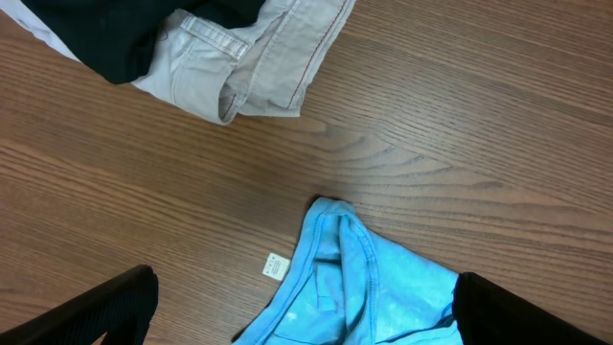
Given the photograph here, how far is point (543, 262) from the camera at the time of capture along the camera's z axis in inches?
12.53

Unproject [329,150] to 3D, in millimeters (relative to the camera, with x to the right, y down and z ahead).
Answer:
(22, -22, 315)

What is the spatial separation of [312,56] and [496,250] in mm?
273

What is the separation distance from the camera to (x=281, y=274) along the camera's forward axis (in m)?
0.333

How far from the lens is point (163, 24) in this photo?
0.216 meters

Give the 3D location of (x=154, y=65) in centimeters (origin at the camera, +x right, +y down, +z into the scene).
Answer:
(-10.8, -7.6, 21.9)

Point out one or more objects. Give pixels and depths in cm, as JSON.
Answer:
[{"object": "tiny white tag", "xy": [276, 265], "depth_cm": 33.2}, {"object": "beige garment", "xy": [250, 66], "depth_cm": 20.9}]

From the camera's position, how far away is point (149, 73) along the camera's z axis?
221 mm

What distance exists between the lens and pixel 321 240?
1.059ft

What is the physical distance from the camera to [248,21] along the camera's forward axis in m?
0.204

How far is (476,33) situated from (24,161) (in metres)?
0.484

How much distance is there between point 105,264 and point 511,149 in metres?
0.446

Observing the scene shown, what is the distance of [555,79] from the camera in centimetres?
29.6

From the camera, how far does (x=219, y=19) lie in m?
0.206

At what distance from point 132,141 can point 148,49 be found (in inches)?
6.07

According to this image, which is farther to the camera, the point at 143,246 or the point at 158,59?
the point at 143,246

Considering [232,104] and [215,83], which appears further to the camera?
[232,104]

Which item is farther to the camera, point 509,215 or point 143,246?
point 143,246
